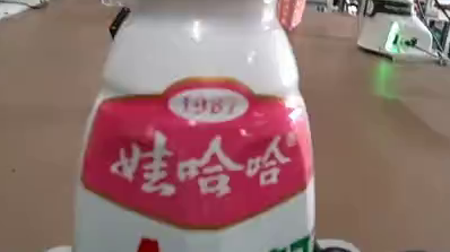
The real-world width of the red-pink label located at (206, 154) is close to 29 millimetres.
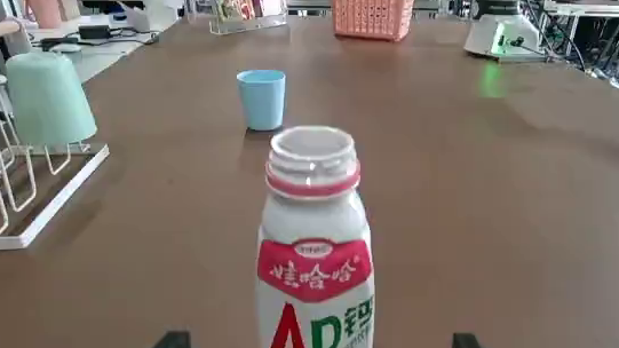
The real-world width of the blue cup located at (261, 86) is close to 66 millimetres.
